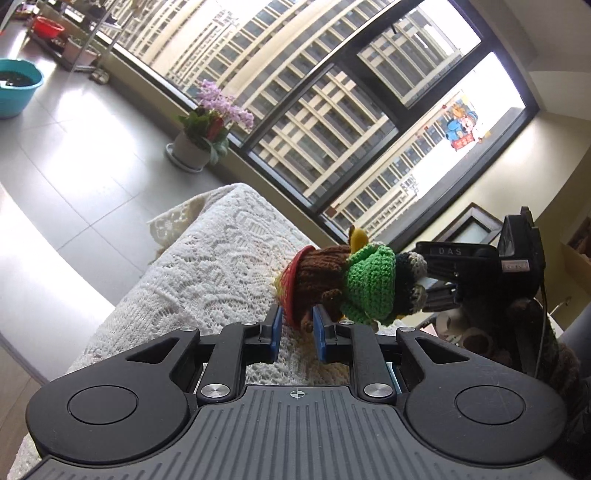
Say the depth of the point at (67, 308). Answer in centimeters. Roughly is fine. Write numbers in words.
Forty-nine centimetres.
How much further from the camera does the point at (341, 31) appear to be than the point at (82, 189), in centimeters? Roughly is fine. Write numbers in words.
Sixty-six centimetres.
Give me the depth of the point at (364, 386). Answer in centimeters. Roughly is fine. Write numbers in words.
Six centimetres.
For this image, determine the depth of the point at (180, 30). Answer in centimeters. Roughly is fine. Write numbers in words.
One hundred forty-six centimetres.
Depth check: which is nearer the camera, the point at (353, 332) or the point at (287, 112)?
The point at (353, 332).
